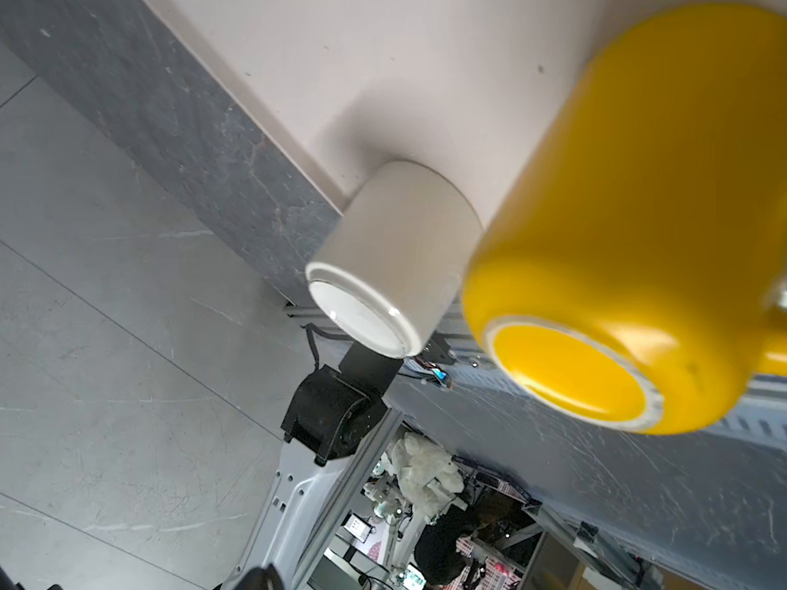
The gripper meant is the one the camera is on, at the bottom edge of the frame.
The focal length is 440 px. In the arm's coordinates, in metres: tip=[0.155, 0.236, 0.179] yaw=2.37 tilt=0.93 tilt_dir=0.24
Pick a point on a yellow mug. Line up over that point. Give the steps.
Yellow mug: pixel (630, 263)
Where the gripper would land: (541, 335)
Error right in the picture ≈ 0.007 m
Error up in the picture ≈ 0.023 m
Picture right, in the arm's axes = (cos(yaw), sin(yaw)) = (cos(2.37), sin(2.37)) = (-0.717, 0.697)
Picture up, in the arm's axes = (-sin(yaw), cos(yaw)) = (-0.697, -0.717)
Move = error right × picture right + error up × picture up = 0.007 × (-0.717, 0.697) + 0.023 × (-0.697, -0.717) = (-0.021, -0.012) m
Target = tip + move = (0.155, 0.236) + (-0.021, -0.012) = (0.134, 0.224) m
Distance to move = √((-0.021)² + (-0.012)²) = 0.024 m
Already lined up (within 0.02 m)? 0.024 ≥ 0.02, so no
